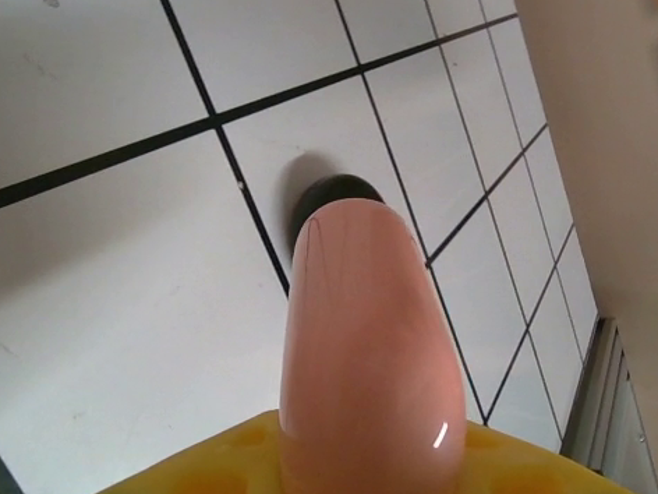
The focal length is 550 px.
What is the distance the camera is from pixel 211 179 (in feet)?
0.570

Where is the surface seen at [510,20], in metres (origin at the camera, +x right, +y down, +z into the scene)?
(0.153, -0.190, 0.455)

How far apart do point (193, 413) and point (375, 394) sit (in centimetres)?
11.2

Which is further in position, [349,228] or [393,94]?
[393,94]

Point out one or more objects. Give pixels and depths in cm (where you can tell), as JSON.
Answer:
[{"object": "flat black disc", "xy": [338, 196]}, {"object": "beige wall", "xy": [601, 116], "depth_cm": 52.9}, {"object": "white tiled table", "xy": [73, 74], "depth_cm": 14.3}, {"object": "charging case", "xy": [371, 353], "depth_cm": 5.9}]

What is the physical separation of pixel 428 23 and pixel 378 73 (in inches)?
3.17

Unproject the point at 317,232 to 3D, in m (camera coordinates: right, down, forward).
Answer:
(-0.002, -0.002, 0.085)

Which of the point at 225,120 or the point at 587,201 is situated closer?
the point at 225,120

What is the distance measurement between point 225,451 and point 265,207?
0.125m

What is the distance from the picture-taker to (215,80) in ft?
0.595

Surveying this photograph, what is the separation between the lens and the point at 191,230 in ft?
0.542

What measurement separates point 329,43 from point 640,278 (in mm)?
489

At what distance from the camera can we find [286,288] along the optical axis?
0.194 meters

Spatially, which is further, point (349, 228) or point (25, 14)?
point (25, 14)

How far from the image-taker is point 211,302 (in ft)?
0.548

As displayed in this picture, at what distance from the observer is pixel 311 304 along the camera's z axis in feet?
0.227

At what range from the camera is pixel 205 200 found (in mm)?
171

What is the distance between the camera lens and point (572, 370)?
449 millimetres
